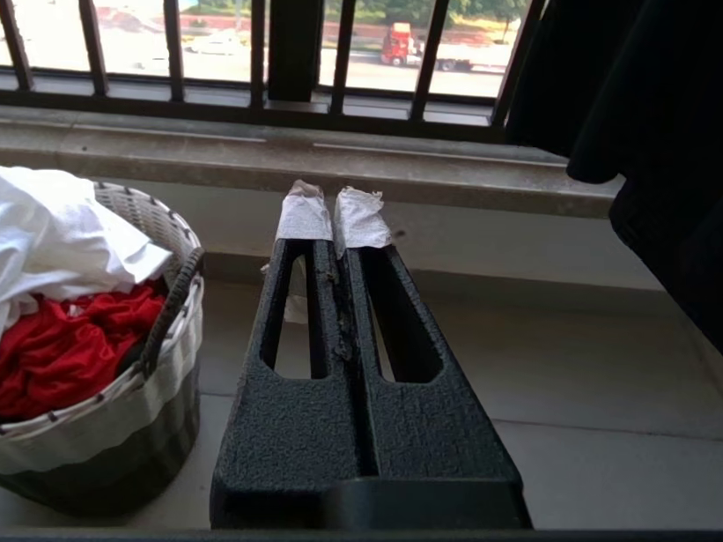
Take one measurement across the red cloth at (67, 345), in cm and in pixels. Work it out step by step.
Physical span ≈ 10.1 cm
Opposite edges: (31, 314), (109, 383)
Span in the image = √((109 - 31)² + (383 - 314)²) = 104 px
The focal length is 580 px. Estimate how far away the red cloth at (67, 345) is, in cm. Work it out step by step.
Distance = focal length × physical span / span in the image = 580 × 10.1 / 104 = 56.3 cm
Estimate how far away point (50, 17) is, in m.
0.90
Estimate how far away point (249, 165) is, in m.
0.90
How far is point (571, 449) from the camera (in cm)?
85.8
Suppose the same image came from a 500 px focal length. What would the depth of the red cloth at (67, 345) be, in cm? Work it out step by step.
Distance = focal length × physical span / span in the image = 500 × 10.1 / 104 = 48.6 cm
